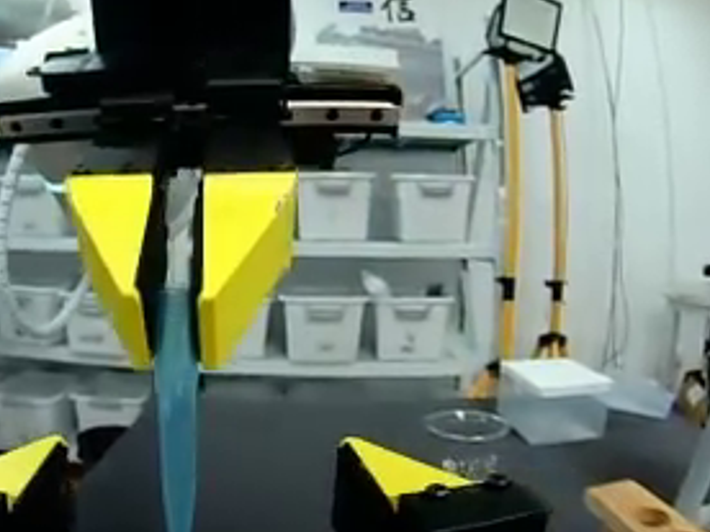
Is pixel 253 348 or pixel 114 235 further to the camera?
pixel 253 348

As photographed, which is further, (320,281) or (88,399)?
(320,281)

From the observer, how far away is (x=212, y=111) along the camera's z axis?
153 millimetres

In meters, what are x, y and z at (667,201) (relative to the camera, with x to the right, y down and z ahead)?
(1.709, -0.312, 2.552)

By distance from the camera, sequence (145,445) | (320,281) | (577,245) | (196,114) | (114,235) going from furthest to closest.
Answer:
1. (577,245)
2. (320,281)
3. (145,445)
4. (196,114)
5. (114,235)

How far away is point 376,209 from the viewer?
6.644 ft

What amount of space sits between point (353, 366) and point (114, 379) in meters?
0.978

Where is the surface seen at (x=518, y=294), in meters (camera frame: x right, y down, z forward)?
(0.755, 0.128, 2.409)

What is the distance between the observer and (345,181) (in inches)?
72.82

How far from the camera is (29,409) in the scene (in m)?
1.717

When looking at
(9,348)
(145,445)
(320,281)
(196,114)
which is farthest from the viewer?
(320,281)

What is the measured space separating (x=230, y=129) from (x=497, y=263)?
73.65 inches

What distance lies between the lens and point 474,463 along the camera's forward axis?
364mm

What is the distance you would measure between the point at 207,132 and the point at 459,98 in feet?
7.856

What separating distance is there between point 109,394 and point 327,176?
1.161m

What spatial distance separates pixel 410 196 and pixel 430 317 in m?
0.421

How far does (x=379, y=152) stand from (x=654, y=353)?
1.794 m

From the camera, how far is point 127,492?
0.396 metres

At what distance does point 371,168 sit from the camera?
7.554 ft

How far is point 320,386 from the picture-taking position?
2121mm

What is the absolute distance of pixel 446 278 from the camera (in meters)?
2.344

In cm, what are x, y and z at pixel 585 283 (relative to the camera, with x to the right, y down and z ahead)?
(113.2, 9.0, 247.5)

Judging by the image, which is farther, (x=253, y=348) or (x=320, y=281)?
(x=320, y=281)
